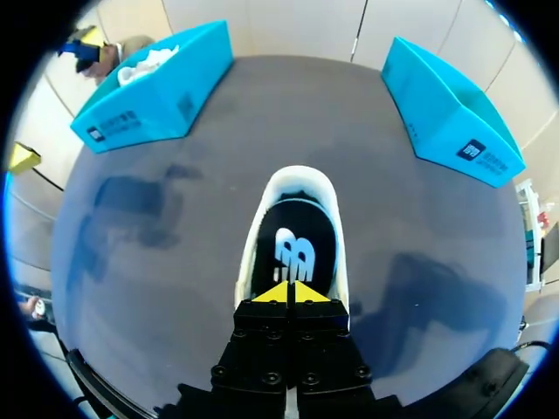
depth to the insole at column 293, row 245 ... 12.1 cm
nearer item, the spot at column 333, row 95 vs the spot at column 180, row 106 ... the spot at column 180, row 106
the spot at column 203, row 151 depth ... 25.1 cm
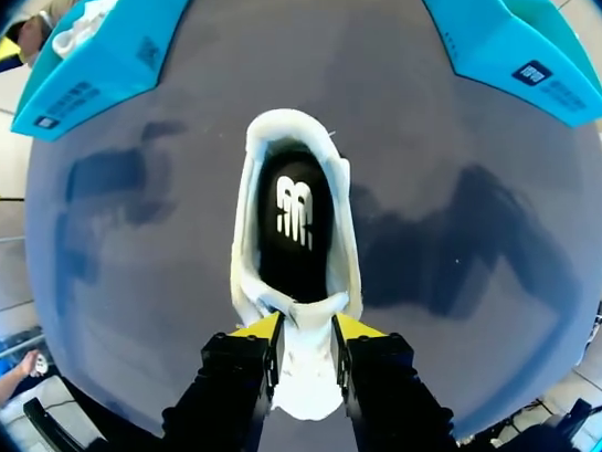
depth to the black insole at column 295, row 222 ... 18.9 cm
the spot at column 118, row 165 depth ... 24.4 cm
